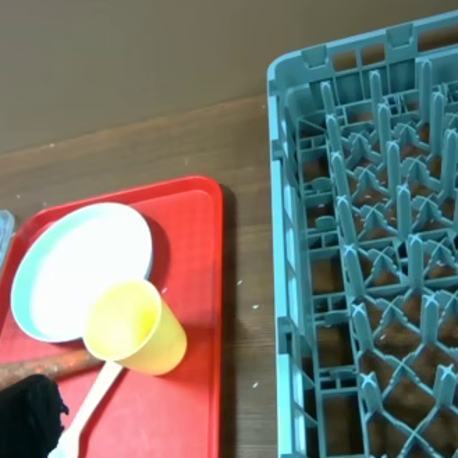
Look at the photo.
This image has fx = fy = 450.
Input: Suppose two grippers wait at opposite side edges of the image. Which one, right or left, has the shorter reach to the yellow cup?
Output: Left
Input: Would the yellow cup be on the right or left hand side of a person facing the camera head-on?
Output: Right
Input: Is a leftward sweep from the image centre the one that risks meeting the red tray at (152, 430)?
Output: Yes
